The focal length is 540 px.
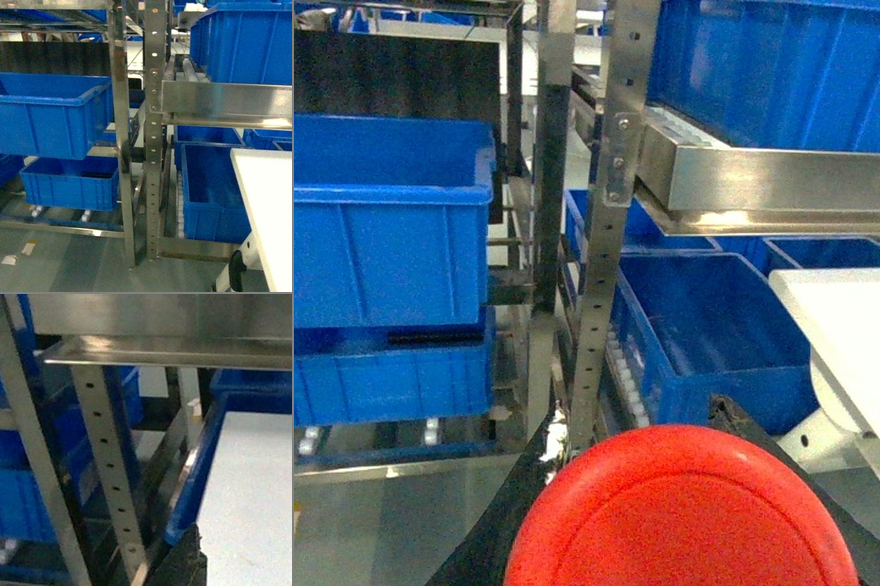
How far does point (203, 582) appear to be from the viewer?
89 millimetres

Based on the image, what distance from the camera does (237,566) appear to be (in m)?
0.43

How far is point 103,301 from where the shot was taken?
1.683ft

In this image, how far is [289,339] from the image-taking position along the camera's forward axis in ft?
1.56

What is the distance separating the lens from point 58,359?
0.58 metres

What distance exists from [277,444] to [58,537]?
1.694 feet

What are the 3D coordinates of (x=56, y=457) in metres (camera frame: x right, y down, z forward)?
(-0.133, 0.025, 0.851)

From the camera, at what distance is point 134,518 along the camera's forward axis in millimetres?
920

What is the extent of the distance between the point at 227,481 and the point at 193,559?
0.43m

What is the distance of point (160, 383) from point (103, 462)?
735 mm

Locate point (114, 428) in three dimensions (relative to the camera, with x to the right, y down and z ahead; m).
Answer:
(-0.045, -0.017, 0.810)

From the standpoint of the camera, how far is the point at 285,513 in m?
0.47

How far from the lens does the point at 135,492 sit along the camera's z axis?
0.91m

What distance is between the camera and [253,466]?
518mm

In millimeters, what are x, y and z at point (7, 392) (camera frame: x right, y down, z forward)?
(-184, -66, 762)

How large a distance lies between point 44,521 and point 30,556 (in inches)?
4.65
